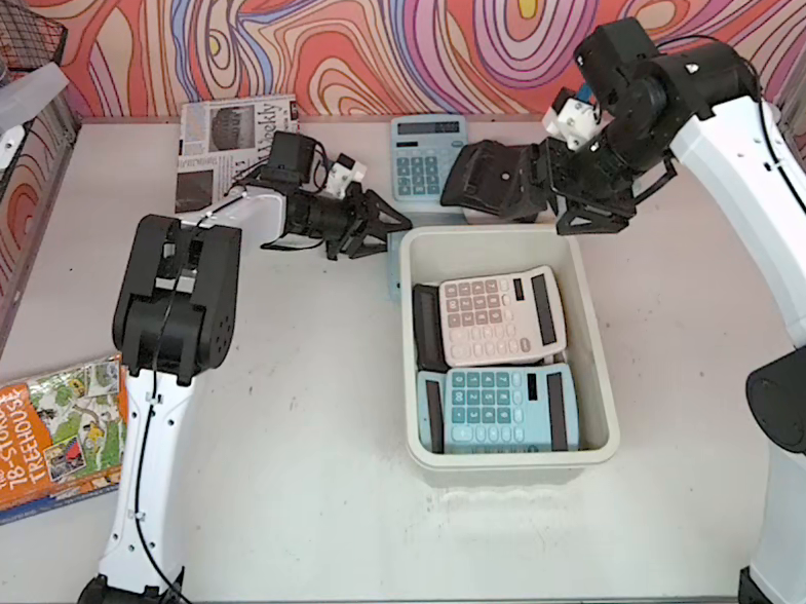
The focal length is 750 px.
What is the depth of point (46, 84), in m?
0.748
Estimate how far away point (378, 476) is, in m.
0.876
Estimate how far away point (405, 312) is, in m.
0.844
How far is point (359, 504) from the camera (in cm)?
84.7
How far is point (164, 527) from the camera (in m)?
0.650
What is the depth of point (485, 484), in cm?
85.5
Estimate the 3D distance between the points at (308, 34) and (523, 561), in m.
0.767
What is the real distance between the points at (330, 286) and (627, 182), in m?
0.469
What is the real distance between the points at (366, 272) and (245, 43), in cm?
40.4
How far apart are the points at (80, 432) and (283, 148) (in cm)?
40.1
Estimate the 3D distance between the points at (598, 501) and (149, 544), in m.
0.491
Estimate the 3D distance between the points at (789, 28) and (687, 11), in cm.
16.5
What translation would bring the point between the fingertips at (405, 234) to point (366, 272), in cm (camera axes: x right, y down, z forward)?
-5.4, 5.2, -1.2
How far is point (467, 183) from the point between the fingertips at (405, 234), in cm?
11.7
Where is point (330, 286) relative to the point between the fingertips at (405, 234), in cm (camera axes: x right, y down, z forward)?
-10.2, 6.8, -2.7
